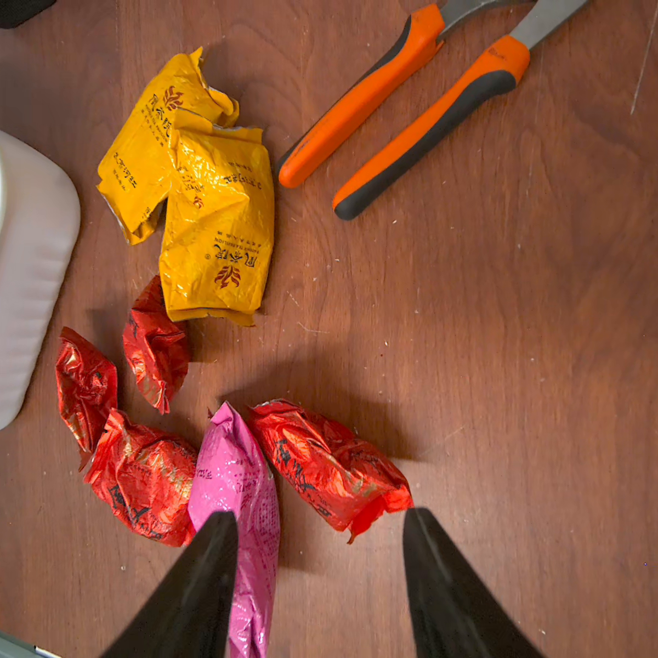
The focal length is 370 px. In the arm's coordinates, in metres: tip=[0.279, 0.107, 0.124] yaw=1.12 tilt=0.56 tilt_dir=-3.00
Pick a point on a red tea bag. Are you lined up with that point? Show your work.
Red tea bag: at (341, 474)
Where the gripper would land: (395, 422)
Offset right in the picture ≈ -0.021 m
Offset up in the picture ≈ -0.017 m
Picture right, in the arm's axes = (cos(yaw), sin(yaw)) = (cos(1.12), sin(1.12)) = (0.436, 0.900)
Picture up, in the arm's axes = (-sin(yaw), cos(yaw)) = (-0.900, 0.436)
Move = offset right · picture right + offset up · picture up = -0.021 · (0.436, 0.900) + (-0.017) · (-0.900, 0.436) = (0.006, -0.026) m
New position = tip + move = (0.279, 0.107) + (0.006, -0.026) = (0.285, 0.081) m
Length of the move = √(0.006² + (-0.026)²) = 0.027 m
Lined up (within 0.02 m)? 0.027 ≥ 0.02, so no
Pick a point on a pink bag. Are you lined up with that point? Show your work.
Pink bag: at (232, 478)
Where the gripper would land: (395, 422)
Offset right in the picture ≈ -0.077 m
Offset up in the picture ≈ -0.024 m
Picture right, in the arm's axes = (cos(yaw), sin(yaw)) = (cos(1.12), sin(1.12)) = (0.436, 0.900)
Picture up, in the arm's axes = (-sin(yaw), cos(yaw)) = (-0.900, 0.436)
Move = offset right · picture right + offset up · picture up = -0.077 · (0.436, 0.900) + (-0.024) · (-0.900, 0.436) = (-0.012, -0.080) m
New position = tip + move = (0.279, 0.107) + (-0.012, -0.080) = (0.267, 0.027) m
Length of the move = √((-0.012)² + (-0.080)²) = 0.081 m
Lined up (within 0.02 m)? 0.081 ≥ 0.02, so no
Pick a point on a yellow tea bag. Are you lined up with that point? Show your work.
Yellow tea bag: at (217, 245)
Where the gripper would land: (395, 422)
Offset right in the picture ≈ -0.086 m
Offset up in the picture ≈ 0.087 m
Picture right, in the arm's axes = (cos(yaw), sin(yaw)) = (cos(1.12), sin(1.12)) = (0.436, 0.900)
Picture up, in the arm's axes = (-sin(yaw), cos(yaw)) = (-0.900, 0.436)
Move = offset right · picture right + offset up · picture up = -0.086 · (0.436, 0.900) + 0.087 · (-0.900, 0.436) = (-0.116, -0.039) m
New position = tip + move = (0.279, 0.107) + (-0.116, -0.039) = (0.163, 0.068) m
Length of the move = √((-0.116)² + (-0.039)²) = 0.122 m
Lined up (within 0.02 m)? 0.122 ≥ 0.02, so no
